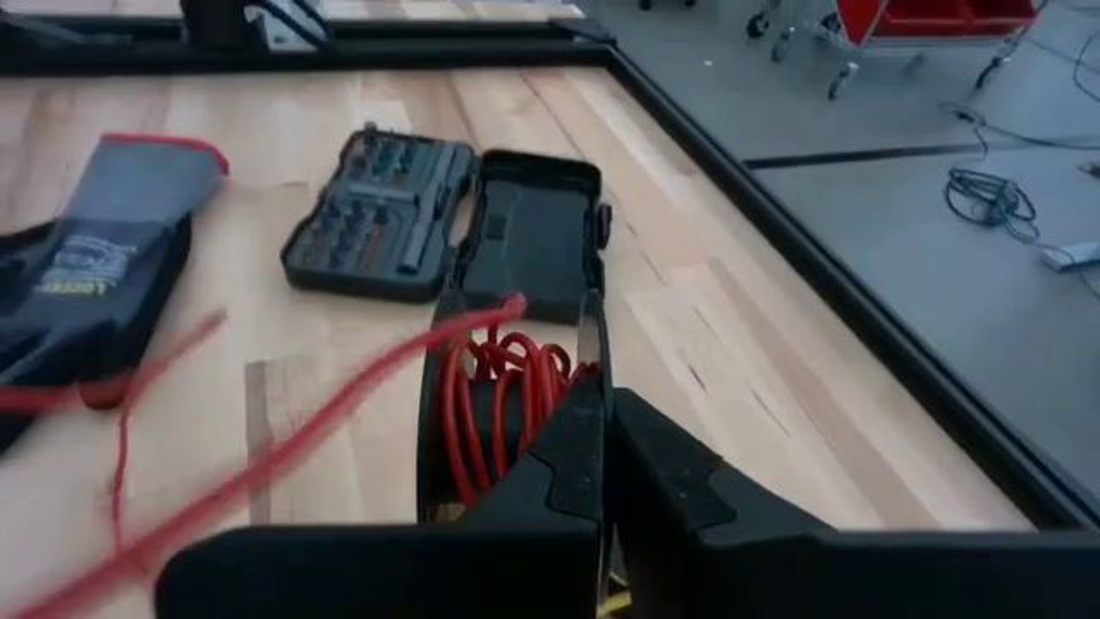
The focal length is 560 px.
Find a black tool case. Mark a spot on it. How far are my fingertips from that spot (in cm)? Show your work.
Where the fingertips would meet: at (606, 407), depth ~ 10.9 cm
Black tool case: at (368, 248), depth ~ 32.9 cm
Forward = object depth - fingertip depth = 32.9 - 10.9 = 22.0 cm
Right of the fingertips ~ -11.9 cm
Down from the fingertips ~ -5.6 cm
Distance = sqrt(forward**2 + right**2 + down**2) = sqrt(22.0**2 + (-11.9)**2 + (-5.6)**2) = 25.6 cm
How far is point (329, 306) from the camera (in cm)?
31.4
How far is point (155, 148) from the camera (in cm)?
35.1
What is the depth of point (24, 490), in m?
0.224
